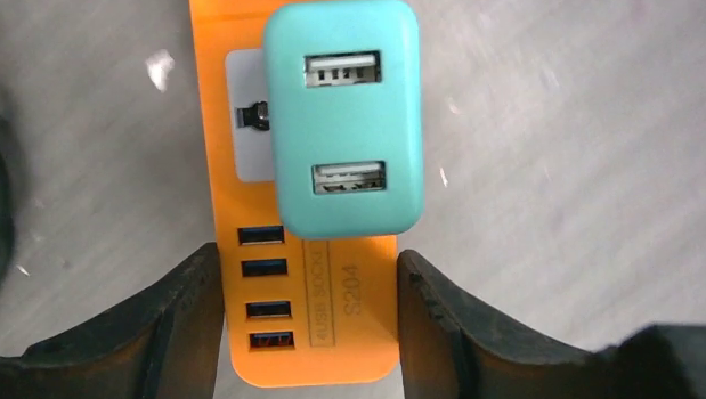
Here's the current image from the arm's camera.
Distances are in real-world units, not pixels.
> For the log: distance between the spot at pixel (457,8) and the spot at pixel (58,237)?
About 14.7 centimetres.
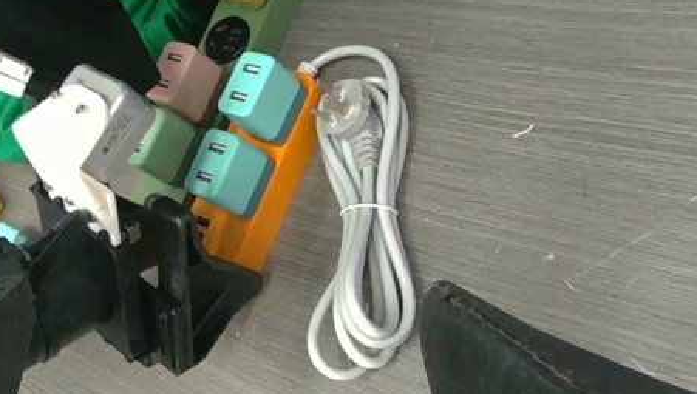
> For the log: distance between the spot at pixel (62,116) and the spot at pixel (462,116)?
About 23.1 centimetres.
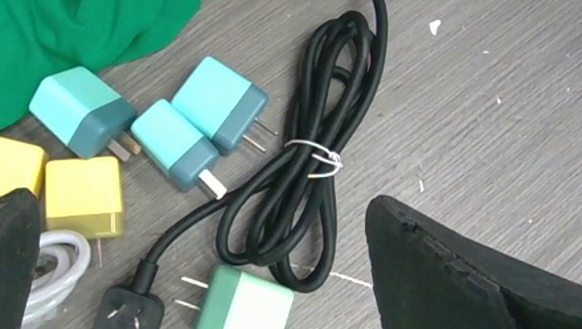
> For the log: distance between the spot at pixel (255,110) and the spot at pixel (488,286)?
About 24.7 centimetres.
